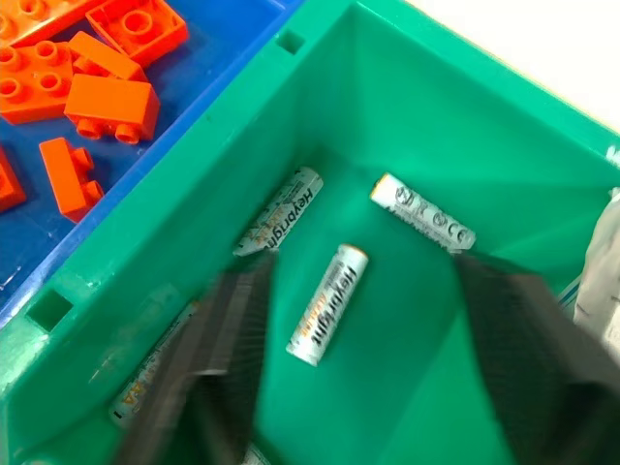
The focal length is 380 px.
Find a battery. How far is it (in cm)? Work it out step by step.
Position in the image: (315, 329)
Edges: (300, 358), (356, 248)
Size in the image = √((356 - 300)² + (358 - 248)²) = 123 px
True size ≈ 5.2 cm
Distance = focal length · true size / size in the image = 380 · 5.2 / 123 = 16.1 cm
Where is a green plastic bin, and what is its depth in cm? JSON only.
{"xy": [364, 91], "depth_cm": 13.8}
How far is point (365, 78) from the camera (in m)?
0.130
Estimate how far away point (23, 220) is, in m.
0.155
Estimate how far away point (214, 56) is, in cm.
18.8
